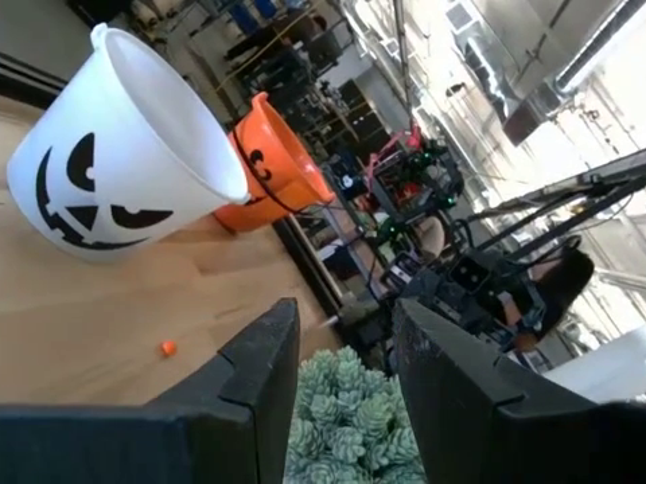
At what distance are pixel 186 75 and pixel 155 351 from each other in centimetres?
442.7

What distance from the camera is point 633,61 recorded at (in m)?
3.184

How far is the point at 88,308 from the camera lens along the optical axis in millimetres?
294

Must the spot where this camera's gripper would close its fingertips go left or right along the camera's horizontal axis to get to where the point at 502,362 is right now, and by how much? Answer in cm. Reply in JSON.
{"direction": "right", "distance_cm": 2.3}

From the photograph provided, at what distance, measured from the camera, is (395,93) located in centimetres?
562.8

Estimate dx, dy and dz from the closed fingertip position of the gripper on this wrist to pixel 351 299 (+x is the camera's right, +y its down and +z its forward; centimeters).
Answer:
(5.2, 9.8, 79.2)

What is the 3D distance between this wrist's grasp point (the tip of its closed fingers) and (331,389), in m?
0.227

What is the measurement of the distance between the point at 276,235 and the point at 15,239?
20.69 inches

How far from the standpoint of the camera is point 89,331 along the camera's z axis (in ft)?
0.929

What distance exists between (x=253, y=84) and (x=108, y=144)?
570.5 cm

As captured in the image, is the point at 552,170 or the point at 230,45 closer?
the point at 552,170

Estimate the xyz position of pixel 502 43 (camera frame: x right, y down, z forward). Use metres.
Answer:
(1.911, -2.113, 4.677)

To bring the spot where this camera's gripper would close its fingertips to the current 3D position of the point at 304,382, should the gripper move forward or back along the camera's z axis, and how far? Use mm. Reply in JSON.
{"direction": "forward", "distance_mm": 208}

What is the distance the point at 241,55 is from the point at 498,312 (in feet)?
18.337

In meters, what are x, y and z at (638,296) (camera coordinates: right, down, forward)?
(3.560, 0.616, 4.965)

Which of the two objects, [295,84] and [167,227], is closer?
[167,227]

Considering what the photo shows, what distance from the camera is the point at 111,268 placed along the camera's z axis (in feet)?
1.110

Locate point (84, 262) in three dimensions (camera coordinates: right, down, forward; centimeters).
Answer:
(-17.7, 1.5, 31.6)

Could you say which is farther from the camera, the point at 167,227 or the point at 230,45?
the point at 230,45

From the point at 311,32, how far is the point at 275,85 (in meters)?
0.769

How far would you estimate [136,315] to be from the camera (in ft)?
1.096

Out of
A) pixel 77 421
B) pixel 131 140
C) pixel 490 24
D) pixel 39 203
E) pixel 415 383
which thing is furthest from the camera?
pixel 490 24

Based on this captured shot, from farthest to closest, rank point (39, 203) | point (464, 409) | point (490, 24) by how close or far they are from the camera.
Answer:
point (490, 24) → point (39, 203) → point (464, 409)

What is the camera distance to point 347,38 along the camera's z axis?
5.469m

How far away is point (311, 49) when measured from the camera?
5.430 meters

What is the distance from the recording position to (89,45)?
2.733m

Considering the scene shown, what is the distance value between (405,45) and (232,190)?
18.806 ft
